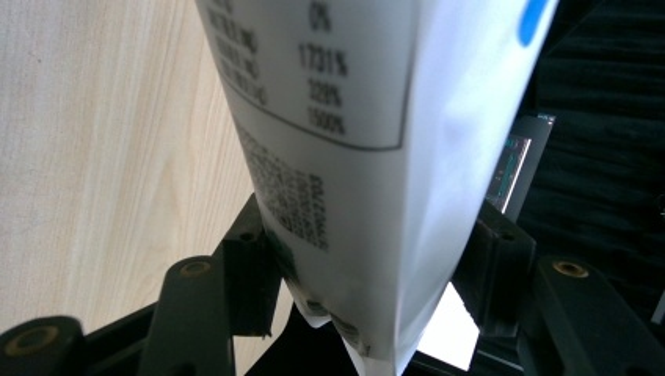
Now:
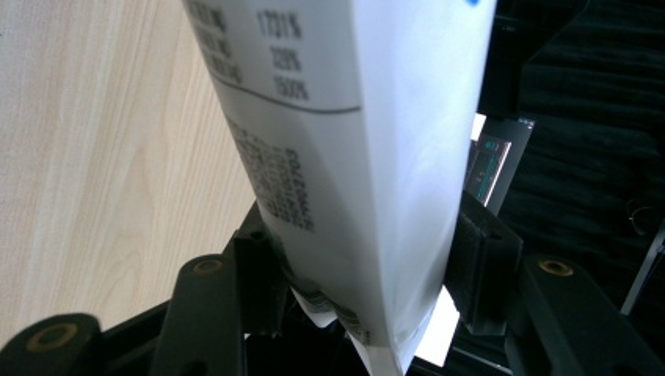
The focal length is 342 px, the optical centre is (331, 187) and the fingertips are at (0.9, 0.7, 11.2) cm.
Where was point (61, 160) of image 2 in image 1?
[96, 178]
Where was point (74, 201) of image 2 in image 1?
[108, 217]
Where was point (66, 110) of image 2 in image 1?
[99, 129]
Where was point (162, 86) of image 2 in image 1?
[187, 101]
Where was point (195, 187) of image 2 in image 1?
[220, 198]
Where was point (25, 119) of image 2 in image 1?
[63, 141]
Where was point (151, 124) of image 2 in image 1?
[178, 138]
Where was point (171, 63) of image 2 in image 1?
[196, 77]
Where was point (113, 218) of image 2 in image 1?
[144, 233]
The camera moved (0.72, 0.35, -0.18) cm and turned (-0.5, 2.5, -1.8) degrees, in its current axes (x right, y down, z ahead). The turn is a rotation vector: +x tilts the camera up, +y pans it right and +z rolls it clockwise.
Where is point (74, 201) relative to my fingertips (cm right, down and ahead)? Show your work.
Match in image 1: (108, 217)
Lens distortion: small
Corrected for the turn = (108, 217) rotated by (0.5, -2.5, 1.8) degrees = (85, 207)
Parallax in x = 85 - 74 = 11 px
Pixels from centre = 85 - 331 = -246 px
Depth = (focal length · move right - pixels from centre · move ahead) / parallax = (342 · 0.72 - (-246) · (-0.18)) / 11 = (246.24 - 44.28) / 11 = 201.96 / 11 = 18.4 cm
Right of the camera ≈ -14.0 cm
Down from the camera ≈ 0.7 cm
From the fingertips = (right, down, depth) - fingertips = (-14.0, 0.7, 18.4) - (0.9, 0.7, 11.2) = (-14.9, 0.0, 7.2) cm
Between the fingers? no
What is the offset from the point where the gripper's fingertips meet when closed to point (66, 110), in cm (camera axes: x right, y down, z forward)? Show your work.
Match in image 1: (99, 129)
Lens distortion: small
Corrected for the turn = (99, 129) rotated by (0.5, -2.5, 1.8) degrees = (78, 116)
Parallax in x = 78 - 66 = 12 px
Pixels from centre = 78 - 331 = -253 px
Depth = (focal length · move right - pixels from centre · move ahead) / parallax = (342 · 0.72 - (-253) · (-0.18)) / 12 = (246.24 - 45.54) / 12 = 200.7 / 12 = 16.7 cm
Right of the camera ≈ -13.1 cm
Down from the camera ≈ -3.8 cm
From the fingertips = (right, down, depth) - fingertips = (-13.1, -3.8, 16.7) - (0.9, 0.7, 11.2) = (-14.0, -4.5, 5.5) cm
Between the fingers? no
